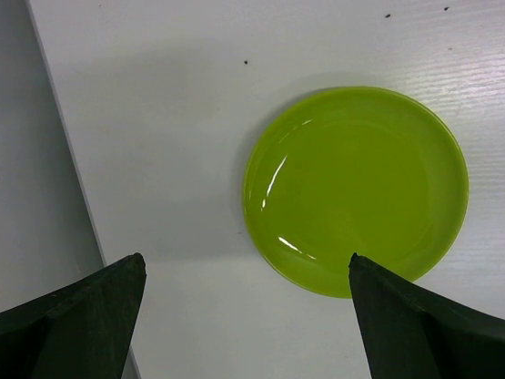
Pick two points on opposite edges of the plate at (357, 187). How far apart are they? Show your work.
Actual size ≈ 15.1 cm
Edge pixels: (245, 217), (464, 160)
Size in the image = √((464 − 245)² + (217 − 160)²) = 226 px
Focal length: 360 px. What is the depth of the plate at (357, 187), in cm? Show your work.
Depth = focal length × actual size / size in the image = 360 × 15.1 / 226 = 24.1 cm
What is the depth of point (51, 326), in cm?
8.3
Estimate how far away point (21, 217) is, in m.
0.315
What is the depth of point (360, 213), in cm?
25.7
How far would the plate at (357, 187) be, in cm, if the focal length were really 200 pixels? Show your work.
Depth = focal length × actual size / size in the image = 200 × 15.1 / 226 = 13.4 cm
